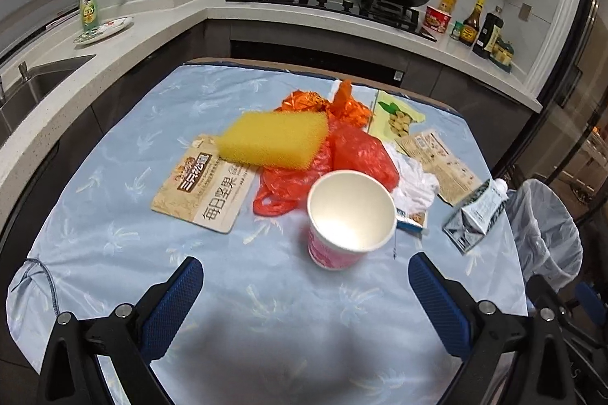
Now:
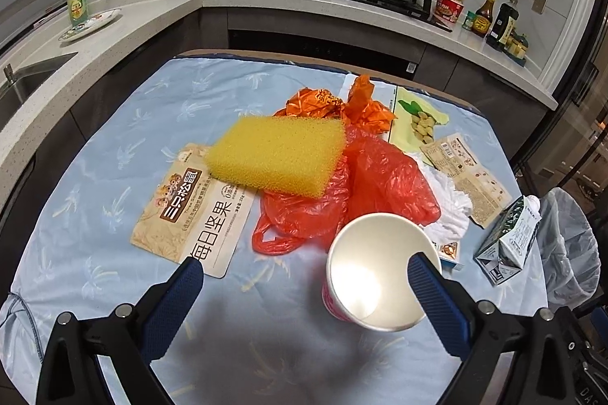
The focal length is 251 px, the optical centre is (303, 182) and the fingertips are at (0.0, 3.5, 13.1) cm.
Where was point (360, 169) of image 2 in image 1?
[337, 148]
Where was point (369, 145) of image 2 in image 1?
[345, 130]
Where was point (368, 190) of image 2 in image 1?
[344, 164]
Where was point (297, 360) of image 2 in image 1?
[287, 301]
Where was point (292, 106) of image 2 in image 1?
[286, 105]
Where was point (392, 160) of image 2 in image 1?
[361, 140]
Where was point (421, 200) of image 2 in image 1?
[383, 167]
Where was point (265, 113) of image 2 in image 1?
[264, 110]
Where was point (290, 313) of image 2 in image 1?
[283, 261]
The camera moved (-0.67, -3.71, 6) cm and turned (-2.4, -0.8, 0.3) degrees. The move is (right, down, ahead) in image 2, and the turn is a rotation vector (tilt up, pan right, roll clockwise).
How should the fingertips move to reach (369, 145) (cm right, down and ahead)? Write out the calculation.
In image 1: (345, 130)
Lens distortion: small
With the camera's turn undone = (345, 130) rotated by (2.4, 0.8, -0.3) degrees = (349, 119)
Parallax in y = 119 − 145 = -26 px
Pixels from centre = 119 − 182 = -63 px
Depth = (focal length × move down − pixels from centre × move ahead) / parallax = (251 × (-3.71) − (-63) × 6) / (-26) = (-931.21 − (-378)) / (-26) = -553.21 / (-26) = 21.3 cm
Right of the camera ≈ 5.8 cm
Down from the camera ≈ -3.3 cm
From the fingertips = (right, down, depth) − fingertips = (5.8, -3.3, 21.3) − (0.0, 3.5, 13.1) = (5.8, -6.8, 8.2) cm
Between the fingers? no
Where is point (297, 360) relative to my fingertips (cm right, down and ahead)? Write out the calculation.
In image 1: (287, 301)
Lens distortion: too large to triangulate
Estimated depth ≈ 16.0 cm
Right of the camera ≈ -0.5 cm
Down from the camera ≈ 13.8 cm
From the fingertips = (right, down, depth) − fingertips = (-0.5, 13.8, 16.0) − (0.0, 3.5, 13.1) = (-0.5, 10.3, 2.9) cm
Between the fingers? no
